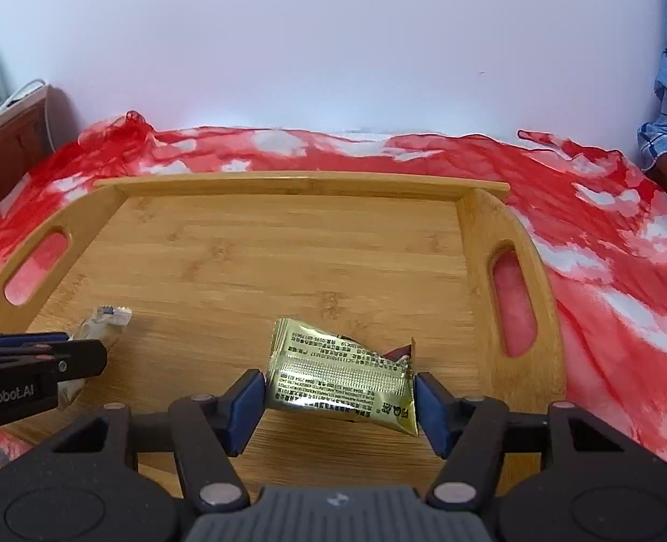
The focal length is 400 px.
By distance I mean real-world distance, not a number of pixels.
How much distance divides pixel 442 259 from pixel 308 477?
6.33 inches

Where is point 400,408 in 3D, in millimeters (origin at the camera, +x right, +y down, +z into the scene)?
(24, 49, 137)

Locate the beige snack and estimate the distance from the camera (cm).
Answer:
(105, 324), 20.1 cm

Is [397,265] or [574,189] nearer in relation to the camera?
[397,265]

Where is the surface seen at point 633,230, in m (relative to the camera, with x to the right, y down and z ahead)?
(0.285, -0.040, 0.304)

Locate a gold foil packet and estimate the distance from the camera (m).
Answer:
[339, 377], 0.143 m

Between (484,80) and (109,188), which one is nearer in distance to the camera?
(109,188)

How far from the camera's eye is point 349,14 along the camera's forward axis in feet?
1.428

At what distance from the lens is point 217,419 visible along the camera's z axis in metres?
0.093

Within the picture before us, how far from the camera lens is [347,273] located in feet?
0.823

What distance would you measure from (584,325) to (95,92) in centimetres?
73.6

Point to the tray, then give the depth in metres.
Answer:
[291, 245], 0.274 metres

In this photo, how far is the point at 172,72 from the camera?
51.9 centimetres

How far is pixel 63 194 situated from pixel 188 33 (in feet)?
0.922

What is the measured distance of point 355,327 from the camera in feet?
0.715

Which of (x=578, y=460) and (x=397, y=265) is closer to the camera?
(x=578, y=460)

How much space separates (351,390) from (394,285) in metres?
0.111

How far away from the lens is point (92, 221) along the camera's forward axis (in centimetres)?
30.9

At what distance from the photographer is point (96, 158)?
1.646 feet

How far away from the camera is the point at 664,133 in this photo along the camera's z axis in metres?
0.371

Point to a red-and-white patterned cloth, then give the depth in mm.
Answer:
(641, 283), 246 mm
